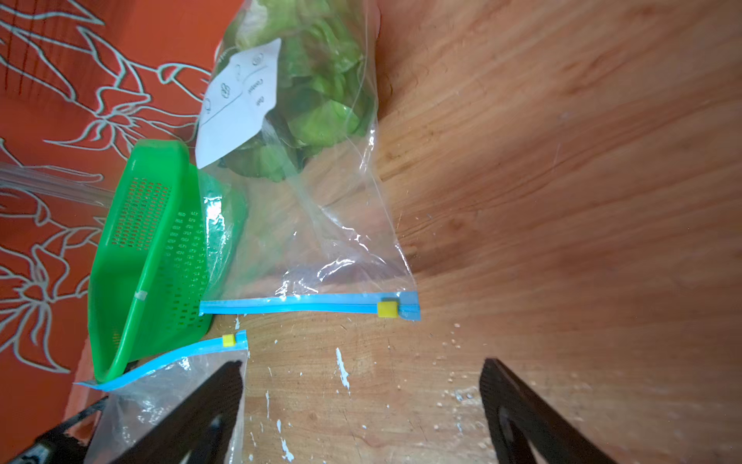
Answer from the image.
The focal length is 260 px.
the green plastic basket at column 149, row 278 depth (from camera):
0.288 meters
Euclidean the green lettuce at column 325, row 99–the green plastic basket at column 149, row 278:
0.268 meters
